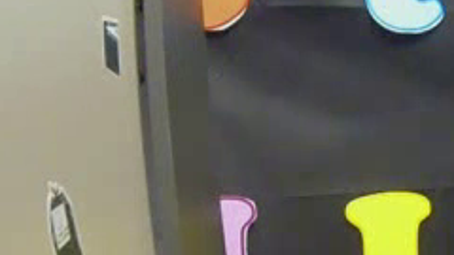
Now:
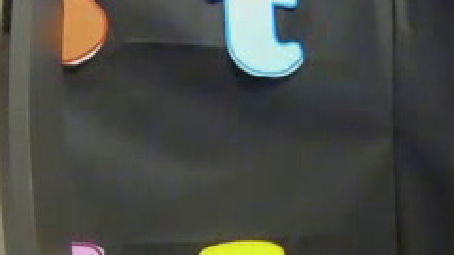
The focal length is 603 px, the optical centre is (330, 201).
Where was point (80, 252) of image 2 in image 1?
[230, 205]
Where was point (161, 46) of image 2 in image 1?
[302, 8]
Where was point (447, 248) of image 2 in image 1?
out of view
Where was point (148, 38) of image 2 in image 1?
[289, 2]
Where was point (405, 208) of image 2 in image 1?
out of view
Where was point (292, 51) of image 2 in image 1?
[432, 8]
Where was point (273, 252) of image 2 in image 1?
[420, 202]
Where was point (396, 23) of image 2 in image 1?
out of view
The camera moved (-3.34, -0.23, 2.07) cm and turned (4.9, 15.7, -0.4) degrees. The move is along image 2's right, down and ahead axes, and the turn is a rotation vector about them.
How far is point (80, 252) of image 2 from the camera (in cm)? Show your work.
Same point in image 1: (230, 205)
Lens distortion: too large to triangulate
Depth ≈ 91.7 cm
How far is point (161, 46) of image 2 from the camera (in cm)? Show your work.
Same point in image 1: (302, 8)
Lens distortion: too large to triangulate
Depth ≈ 100.3 cm
